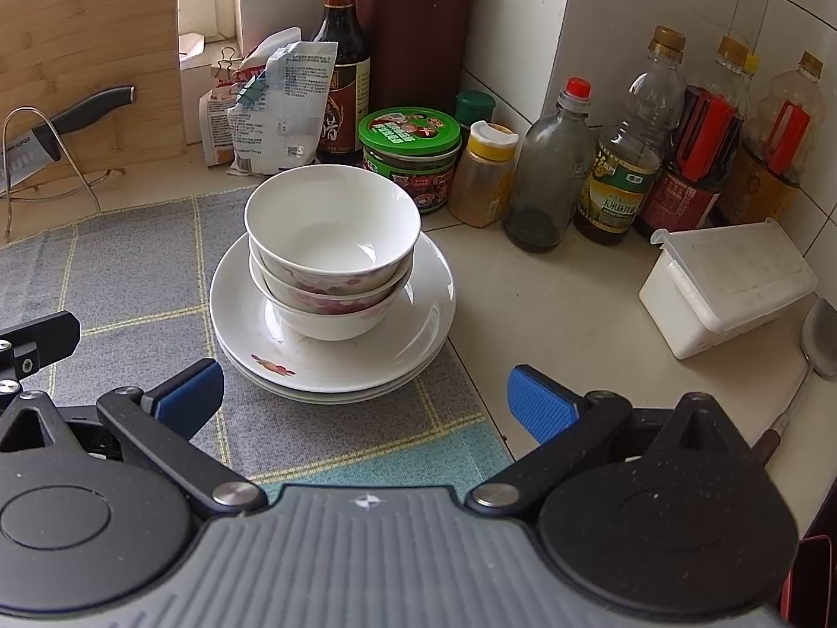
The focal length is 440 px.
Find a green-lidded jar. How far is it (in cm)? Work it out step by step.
Pixel: (410, 144)
Endpoints: (362, 144), (454, 167)
Span in the image = sqrt((454 - 362)**2 + (167 - 144)**2) = 95 px
Actual span ~ 9.2 cm
Depth = focal length * actual span / span in the image = 440 * 9.2 / 95 = 42.6 cm
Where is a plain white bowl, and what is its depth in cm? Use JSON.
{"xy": [301, 300], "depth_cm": 25.8}
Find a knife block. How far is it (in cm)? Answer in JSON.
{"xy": [413, 10], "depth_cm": 40.7}
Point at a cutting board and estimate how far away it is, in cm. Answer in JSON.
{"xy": [70, 29], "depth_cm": 34.2}
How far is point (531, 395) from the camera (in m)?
0.120
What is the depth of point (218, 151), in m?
0.492
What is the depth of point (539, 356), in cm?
33.4
